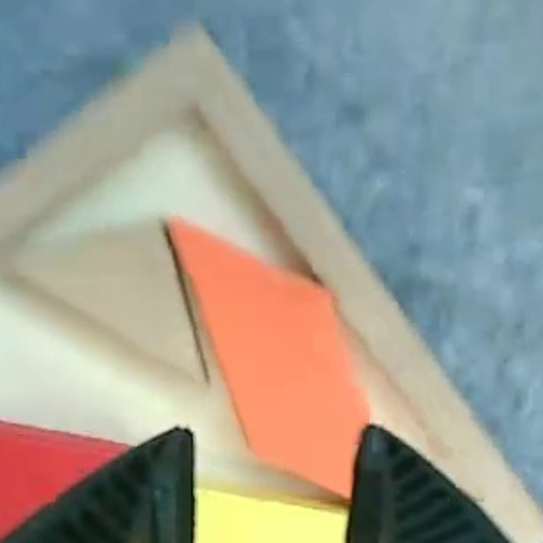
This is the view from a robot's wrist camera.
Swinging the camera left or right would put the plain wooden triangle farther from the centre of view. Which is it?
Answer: Right
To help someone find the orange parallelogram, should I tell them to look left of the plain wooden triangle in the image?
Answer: No
